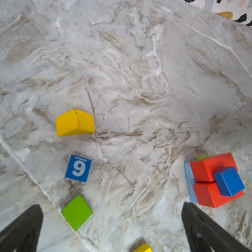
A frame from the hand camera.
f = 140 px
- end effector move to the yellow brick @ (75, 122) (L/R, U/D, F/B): Left 5.1cm, then up 1.0cm, then forward 12.4cm
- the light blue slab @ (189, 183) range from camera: 24.2cm
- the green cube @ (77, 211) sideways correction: Left 4.5cm
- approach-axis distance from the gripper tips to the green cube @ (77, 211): 6.0cm
